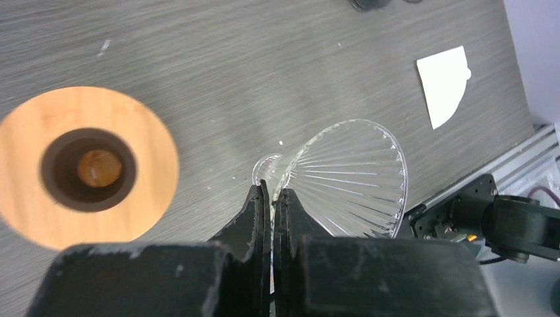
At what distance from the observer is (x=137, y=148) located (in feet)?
0.698

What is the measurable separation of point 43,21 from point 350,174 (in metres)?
0.363

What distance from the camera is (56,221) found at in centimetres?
19.8

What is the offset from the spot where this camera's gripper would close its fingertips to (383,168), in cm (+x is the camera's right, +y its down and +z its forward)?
(6.7, -1.3, 2.6)

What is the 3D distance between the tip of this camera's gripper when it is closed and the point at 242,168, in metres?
0.240

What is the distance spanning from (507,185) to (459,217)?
0.171 m

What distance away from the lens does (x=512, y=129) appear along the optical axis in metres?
0.557

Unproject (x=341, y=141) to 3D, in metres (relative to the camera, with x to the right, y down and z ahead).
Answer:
(0.037, -0.011, 0.174)

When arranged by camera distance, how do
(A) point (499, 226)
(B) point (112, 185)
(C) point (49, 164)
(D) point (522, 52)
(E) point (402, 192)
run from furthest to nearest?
1. (D) point (522, 52)
2. (A) point (499, 226)
3. (B) point (112, 185)
4. (C) point (49, 164)
5. (E) point (402, 192)

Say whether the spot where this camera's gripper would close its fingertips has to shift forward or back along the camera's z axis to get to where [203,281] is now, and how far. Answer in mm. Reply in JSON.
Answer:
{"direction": "back", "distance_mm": 115}

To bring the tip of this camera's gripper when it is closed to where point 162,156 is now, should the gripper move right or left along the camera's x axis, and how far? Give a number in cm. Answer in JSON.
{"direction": "left", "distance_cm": 8.7}

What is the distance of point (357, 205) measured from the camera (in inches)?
7.36

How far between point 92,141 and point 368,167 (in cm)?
19.6

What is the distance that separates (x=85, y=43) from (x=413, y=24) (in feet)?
1.562

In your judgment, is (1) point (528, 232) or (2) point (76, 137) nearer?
(2) point (76, 137)

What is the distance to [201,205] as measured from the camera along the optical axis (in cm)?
36.8

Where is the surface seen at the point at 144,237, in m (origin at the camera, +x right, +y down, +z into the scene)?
(-0.165, 0.096, 0.347)

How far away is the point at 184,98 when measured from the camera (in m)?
0.357

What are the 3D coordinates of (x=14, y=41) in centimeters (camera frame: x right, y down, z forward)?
(-28.1, -12.4, 29.9)

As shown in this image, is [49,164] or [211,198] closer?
[49,164]

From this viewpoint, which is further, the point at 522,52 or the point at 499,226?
the point at 522,52

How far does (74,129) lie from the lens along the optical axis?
7.85 inches

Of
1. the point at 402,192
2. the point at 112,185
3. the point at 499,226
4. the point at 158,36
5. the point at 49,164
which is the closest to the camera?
the point at 402,192

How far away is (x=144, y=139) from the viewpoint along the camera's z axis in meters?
0.214

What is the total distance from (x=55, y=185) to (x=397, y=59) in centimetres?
47.3

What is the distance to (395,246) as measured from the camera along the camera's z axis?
0.034 metres

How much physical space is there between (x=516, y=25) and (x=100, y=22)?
2.324 ft
